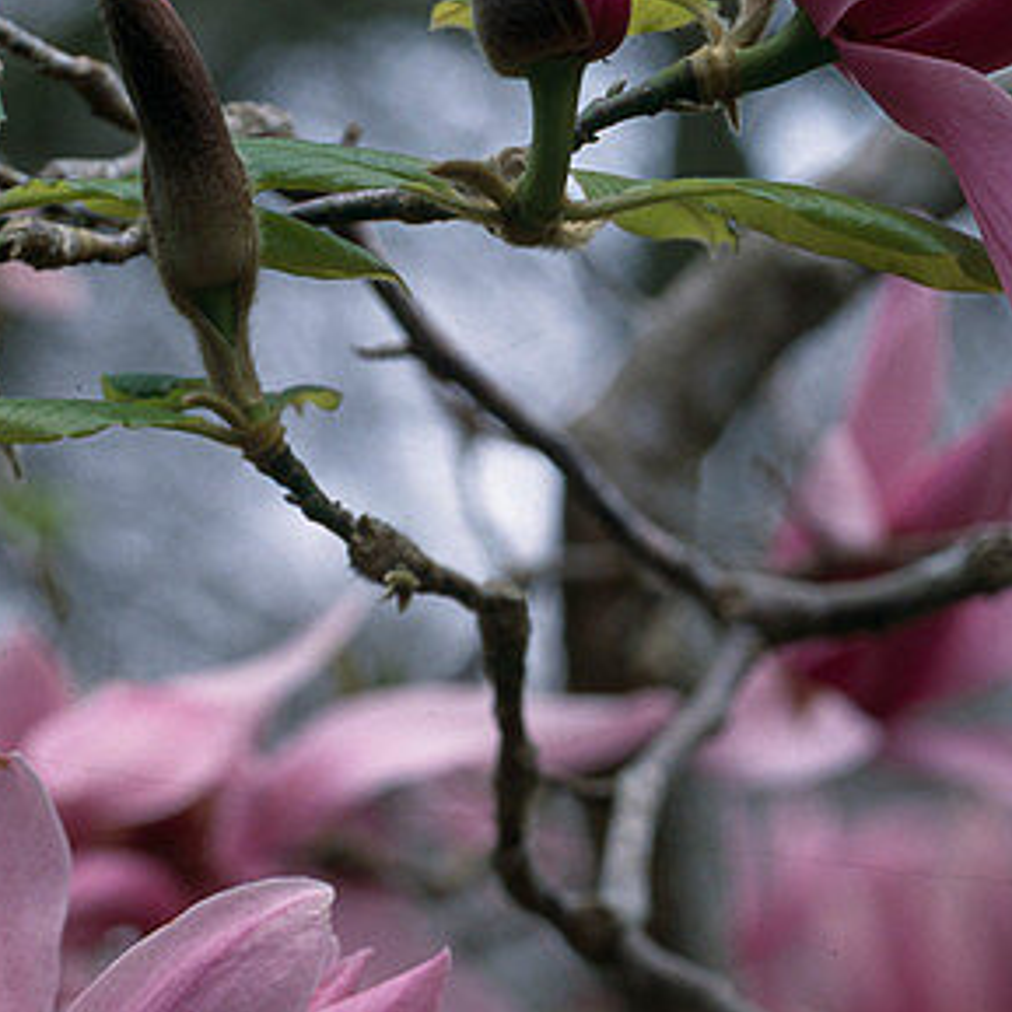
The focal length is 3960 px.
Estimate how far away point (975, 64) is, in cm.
46.9
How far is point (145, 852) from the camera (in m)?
0.628
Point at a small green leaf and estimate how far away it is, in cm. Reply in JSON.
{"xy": [793, 222], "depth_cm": 46.9}
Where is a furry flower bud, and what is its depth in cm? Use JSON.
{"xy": [180, 145], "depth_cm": 43.6}
